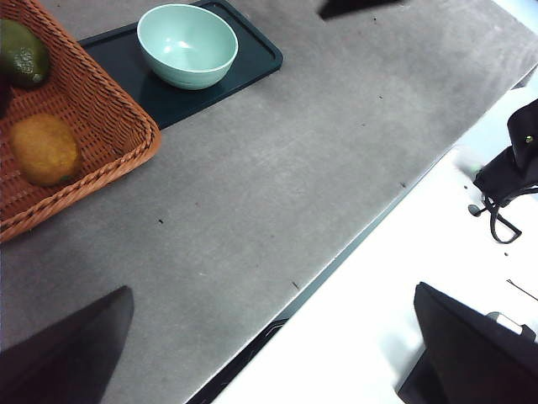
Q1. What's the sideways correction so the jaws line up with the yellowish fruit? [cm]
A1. Roughly 21.1 centimetres left.

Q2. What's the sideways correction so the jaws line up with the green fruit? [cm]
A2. Roughly 26.1 centimetres left.

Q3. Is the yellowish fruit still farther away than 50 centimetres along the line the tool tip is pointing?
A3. No.

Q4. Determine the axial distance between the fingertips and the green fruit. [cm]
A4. Roughly 31.5 centimetres ahead of the tips.

